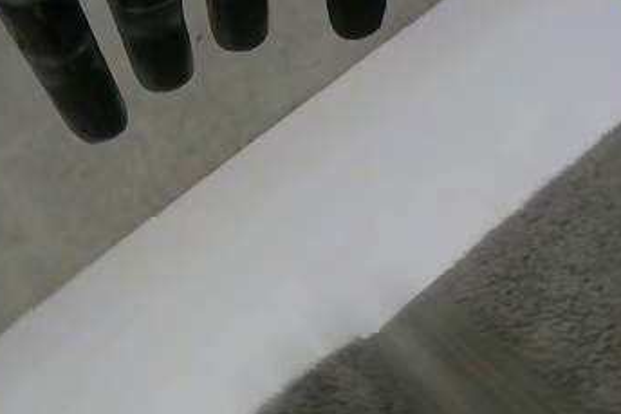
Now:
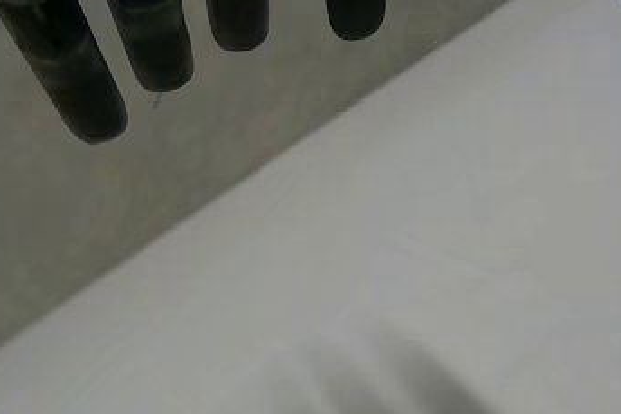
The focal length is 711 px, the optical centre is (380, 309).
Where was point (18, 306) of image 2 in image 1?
[76, 246]
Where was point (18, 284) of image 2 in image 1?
[75, 223]
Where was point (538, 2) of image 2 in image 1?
out of view
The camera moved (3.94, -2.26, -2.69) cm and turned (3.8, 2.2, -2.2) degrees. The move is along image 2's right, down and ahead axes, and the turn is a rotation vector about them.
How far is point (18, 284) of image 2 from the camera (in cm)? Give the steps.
Same point in image 1: (75, 223)
Lens distortion: small
Without the rotation = (75, 223) rotated by (-3.8, -2.2, 2.2) degrees = (47, 257)
Parallax in x = 47 - 18 = 29 px
Pixels from centre = 47 - 380 = -333 px
Depth = (focal length * move right - pixels from centre * move ahead) / parallax = (711 * 3.94 - (-333) * (-2.69)) / 29 = (2801.34 - 895.77) / 29 = 1905.57 / 29 = 65.7 cm
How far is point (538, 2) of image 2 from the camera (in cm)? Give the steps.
Same point in image 1: out of view, so can't triangulate
Estimated depth: about 69.0 cm
